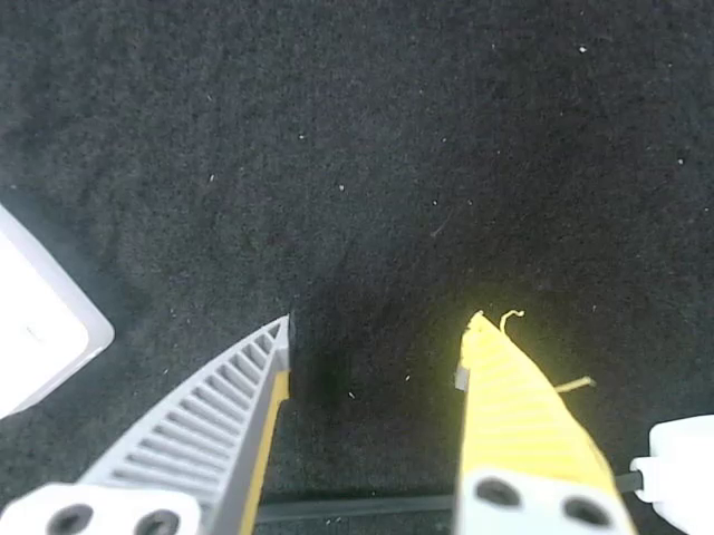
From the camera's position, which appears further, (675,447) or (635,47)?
(635,47)

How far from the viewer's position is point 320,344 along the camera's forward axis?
0.477 ft

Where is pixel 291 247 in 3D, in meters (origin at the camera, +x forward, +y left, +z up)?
(0.146, 0.015, 0.004)

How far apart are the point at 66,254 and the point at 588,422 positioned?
0.517 feet

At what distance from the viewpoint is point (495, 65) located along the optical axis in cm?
15.7

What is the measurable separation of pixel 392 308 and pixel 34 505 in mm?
98

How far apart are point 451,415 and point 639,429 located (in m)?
0.059

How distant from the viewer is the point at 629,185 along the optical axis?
0.521 ft

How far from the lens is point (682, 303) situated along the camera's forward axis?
0.517 ft

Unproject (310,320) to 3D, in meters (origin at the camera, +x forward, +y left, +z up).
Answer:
(0.146, 0.010, -0.017)

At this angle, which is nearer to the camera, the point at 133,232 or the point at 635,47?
the point at 133,232

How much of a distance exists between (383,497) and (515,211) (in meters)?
0.092

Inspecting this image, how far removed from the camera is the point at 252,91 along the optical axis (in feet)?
0.485

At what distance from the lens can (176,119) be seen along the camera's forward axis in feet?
0.475

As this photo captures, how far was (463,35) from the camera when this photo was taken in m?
0.156

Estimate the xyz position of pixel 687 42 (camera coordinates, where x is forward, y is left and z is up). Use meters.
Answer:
(0.165, -0.112, 0.071)

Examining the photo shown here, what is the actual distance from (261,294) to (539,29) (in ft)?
0.389

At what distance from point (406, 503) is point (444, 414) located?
0.089ft

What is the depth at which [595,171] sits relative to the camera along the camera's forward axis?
0.518ft

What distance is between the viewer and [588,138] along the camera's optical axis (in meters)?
0.158
